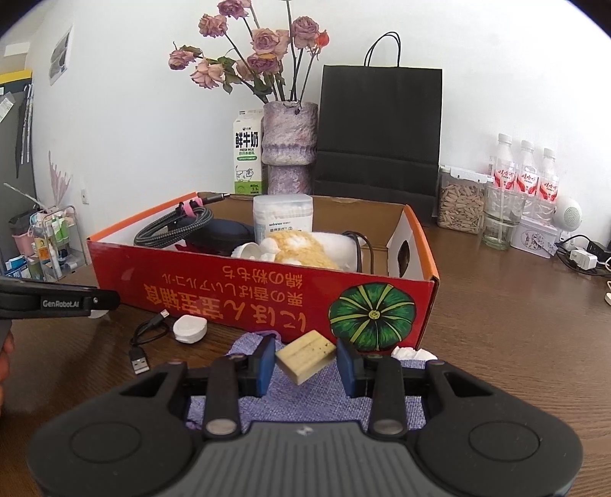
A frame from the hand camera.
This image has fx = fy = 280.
- Tell me the distance from the viewpoint to the spot at pixel (144,216). Measure in mm. Answer in a sentence.
- The range from the camera to the spot at pixel (144,216) is 320 millimeters.
- Please tell me the depth of the spot at pixel (476,371) as seen from the camera. Measure in mm. Answer in a sentence.
- Looking through the camera, the spot at pixel (476,371) is about 190 millimeters away.
- What distance is the spot at pixel (443,91) from the camera at? Measure in mm. Answer in a sentence.
- The spot at pixel (443,91) has a depth from the camera of 491 millimeters.
